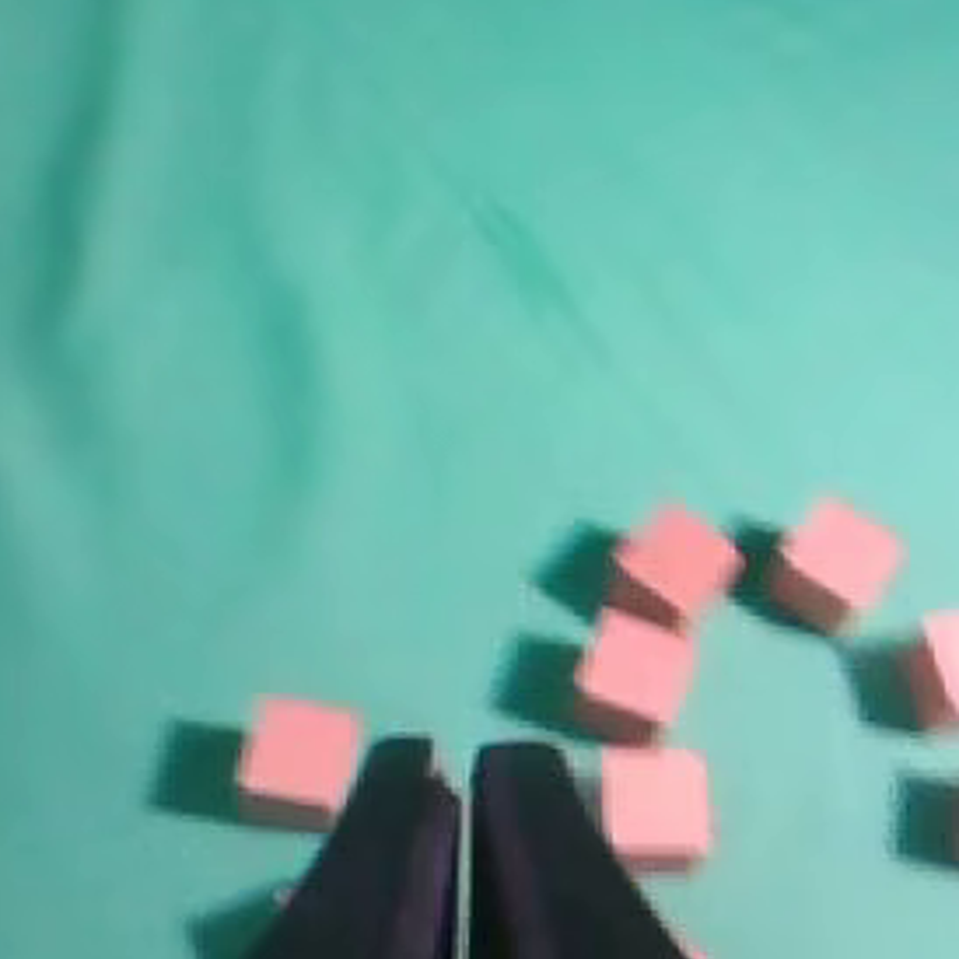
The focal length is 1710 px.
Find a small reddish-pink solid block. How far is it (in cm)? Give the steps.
Pixel: (659, 782)
Edge pixels: (651, 747), (661, 869)
Apparent size = √((661 − 651)² + (869 − 747)²) = 122 px
Actual size ≈ 3.5 cm
Depth = focal length × actual size / apparent size = 1710 × 3.5 / 122 = 49.1 cm
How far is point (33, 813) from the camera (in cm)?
53.1
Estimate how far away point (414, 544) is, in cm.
59.2
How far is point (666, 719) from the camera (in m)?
0.530
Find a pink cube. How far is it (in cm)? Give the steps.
Pixel: (295, 771)
Edge pixels: (283, 823), (312, 704)
Apparent size = √((312 − 283)² + (823 − 704)²) = 122 px
Actual size ≈ 3.6 cm
Depth = focal length × actual size / apparent size = 1710 × 3.6 / 122 = 50.5 cm
